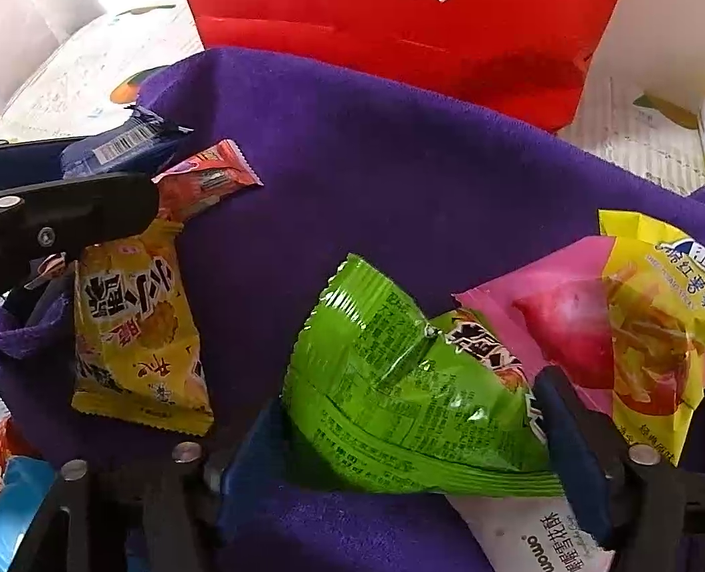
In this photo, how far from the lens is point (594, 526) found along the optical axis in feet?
0.194

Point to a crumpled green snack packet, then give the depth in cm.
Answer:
[407,405], 8.6 cm

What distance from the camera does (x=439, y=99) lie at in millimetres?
163

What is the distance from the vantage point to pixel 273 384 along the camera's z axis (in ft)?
0.492

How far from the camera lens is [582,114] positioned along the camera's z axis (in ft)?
0.669

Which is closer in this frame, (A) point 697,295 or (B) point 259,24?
(A) point 697,295

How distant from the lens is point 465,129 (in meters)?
0.161

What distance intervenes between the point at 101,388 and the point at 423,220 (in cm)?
14.8

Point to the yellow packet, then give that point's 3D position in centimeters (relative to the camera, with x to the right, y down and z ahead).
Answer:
(140, 338), at (-7.4, 1.9, 12.9)

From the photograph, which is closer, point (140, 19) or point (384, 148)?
point (384, 148)

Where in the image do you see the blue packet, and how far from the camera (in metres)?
(126, 144), 0.112 metres

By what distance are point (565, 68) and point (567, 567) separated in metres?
0.192

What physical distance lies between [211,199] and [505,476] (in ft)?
0.540

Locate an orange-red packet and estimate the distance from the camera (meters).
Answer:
(207, 181), 0.179 meters

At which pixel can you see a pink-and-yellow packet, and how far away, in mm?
[648, 318], 96 mm

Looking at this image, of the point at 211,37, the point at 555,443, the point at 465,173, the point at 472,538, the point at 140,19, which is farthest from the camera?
the point at 140,19

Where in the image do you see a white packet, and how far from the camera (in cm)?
[548, 558], 9.8 cm

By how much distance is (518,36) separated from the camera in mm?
134

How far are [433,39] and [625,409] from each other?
0.165 m

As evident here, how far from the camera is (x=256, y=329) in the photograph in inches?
6.28

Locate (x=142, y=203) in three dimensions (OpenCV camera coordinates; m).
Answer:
(-0.061, -0.022, 0.106)

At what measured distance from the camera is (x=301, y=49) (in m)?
0.189

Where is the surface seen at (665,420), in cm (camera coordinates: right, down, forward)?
(9.2, 4.3, 9.3)
